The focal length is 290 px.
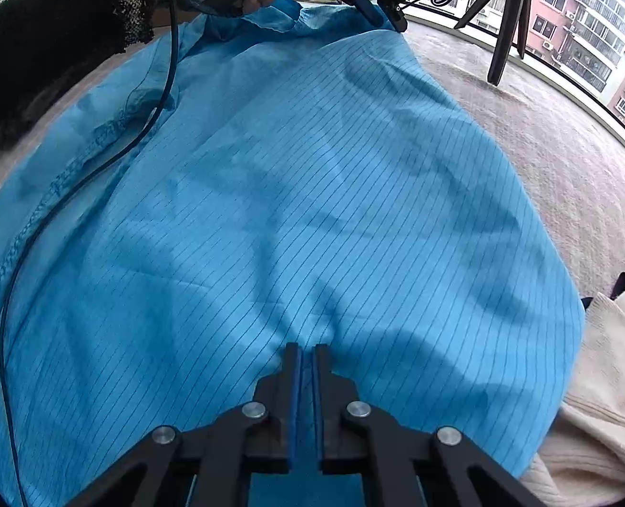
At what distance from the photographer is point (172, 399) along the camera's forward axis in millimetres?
109

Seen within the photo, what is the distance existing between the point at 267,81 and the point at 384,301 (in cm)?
19.7

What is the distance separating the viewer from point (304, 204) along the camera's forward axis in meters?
0.154

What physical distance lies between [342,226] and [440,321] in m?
0.067

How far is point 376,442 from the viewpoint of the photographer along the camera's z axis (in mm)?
62

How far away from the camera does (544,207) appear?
183 millimetres

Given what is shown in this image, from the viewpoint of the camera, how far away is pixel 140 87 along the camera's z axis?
0.204m

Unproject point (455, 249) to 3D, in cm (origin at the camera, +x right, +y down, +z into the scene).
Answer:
(7.5, -0.3, 14.2)

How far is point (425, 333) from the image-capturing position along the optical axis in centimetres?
11.2

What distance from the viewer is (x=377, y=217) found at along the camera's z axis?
0.151 metres

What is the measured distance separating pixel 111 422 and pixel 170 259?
0.300ft

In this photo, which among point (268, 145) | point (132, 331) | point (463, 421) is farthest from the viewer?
point (268, 145)

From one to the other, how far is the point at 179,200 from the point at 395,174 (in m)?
0.129

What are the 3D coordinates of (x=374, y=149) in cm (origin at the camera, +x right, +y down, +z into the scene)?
(3.9, -6.6, 17.4)

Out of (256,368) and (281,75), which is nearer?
(256,368)

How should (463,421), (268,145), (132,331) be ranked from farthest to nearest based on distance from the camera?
1. (268,145)
2. (132,331)
3. (463,421)

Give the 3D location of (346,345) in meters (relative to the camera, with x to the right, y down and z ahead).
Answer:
(0.014, 0.038, 0.116)

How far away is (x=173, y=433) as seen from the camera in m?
0.061

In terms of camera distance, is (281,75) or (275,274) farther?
(281,75)

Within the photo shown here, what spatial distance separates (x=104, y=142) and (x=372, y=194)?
22.9cm

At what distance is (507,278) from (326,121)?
0.146 metres

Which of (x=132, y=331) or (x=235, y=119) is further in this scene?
(x=235, y=119)

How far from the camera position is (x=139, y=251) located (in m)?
0.142
